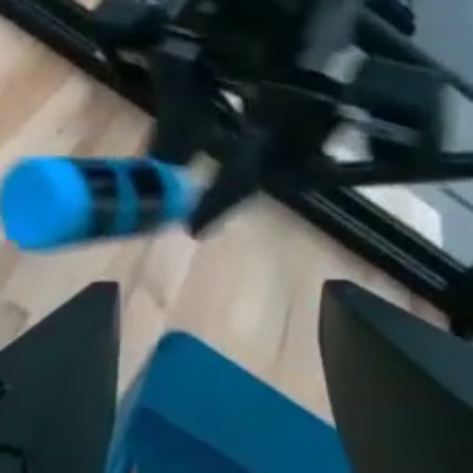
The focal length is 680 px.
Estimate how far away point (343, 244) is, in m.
0.684
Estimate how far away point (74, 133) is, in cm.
59.0
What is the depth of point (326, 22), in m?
0.316
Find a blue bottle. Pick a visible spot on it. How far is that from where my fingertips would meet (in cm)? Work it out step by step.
Where the fingertips would meet: pixel (226, 307), depth: about 11.0 cm
Blue bottle: pixel (76, 200), depth: about 24.9 cm
Forward = object depth - fingertip depth = 24.9 - 11.0 = 13.9 cm
Right of the fingertips: about -4.2 cm
Down from the fingertips: about -1.4 cm
Straight-line distance = sqrt(forward^2 + right^2 + down^2) = sqrt(13.9^2 + (-4.2)^2 + (-1.4)^2) = 14.6 cm
